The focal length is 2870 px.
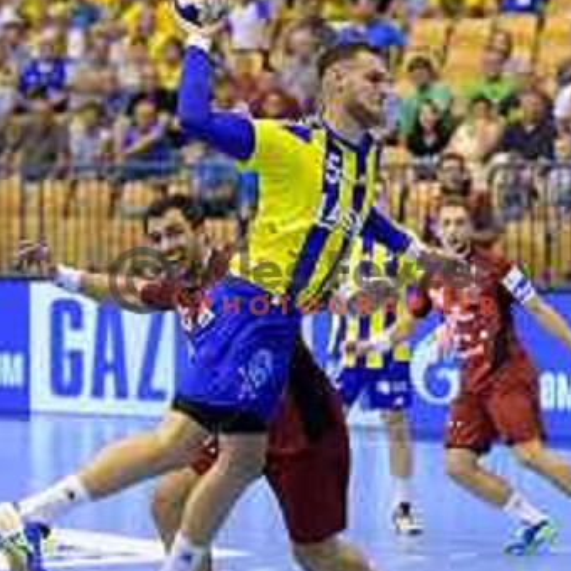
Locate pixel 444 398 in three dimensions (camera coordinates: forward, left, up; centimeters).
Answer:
(1982, -110, -78)

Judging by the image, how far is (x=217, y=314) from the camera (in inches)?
389

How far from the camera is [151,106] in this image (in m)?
23.0

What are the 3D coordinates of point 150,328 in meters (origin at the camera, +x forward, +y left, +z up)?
(21.18, 1.00, -0.32)

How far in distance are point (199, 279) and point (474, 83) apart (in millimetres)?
11047

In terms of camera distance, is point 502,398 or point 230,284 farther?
point 502,398

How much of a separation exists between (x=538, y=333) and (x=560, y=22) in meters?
3.09

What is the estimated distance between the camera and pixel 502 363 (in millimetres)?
13729

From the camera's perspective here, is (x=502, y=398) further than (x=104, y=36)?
No

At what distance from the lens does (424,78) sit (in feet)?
69.5

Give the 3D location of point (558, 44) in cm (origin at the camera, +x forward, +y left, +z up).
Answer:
(2114, -201, 178)

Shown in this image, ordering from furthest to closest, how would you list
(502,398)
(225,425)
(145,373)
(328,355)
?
(145,373), (328,355), (502,398), (225,425)

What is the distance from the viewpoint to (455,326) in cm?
1392

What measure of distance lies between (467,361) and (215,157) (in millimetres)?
8225

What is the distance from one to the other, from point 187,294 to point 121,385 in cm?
1128

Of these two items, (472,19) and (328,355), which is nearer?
(328,355)

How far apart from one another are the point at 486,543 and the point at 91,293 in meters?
4.58

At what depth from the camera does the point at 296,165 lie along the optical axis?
9.87 metres

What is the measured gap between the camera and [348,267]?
53.1ft

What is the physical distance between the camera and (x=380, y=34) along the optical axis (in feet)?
72.8

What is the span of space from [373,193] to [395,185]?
400 inches

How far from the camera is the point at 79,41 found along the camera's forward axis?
2460 cm

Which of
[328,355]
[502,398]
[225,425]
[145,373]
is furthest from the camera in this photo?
[145,373]
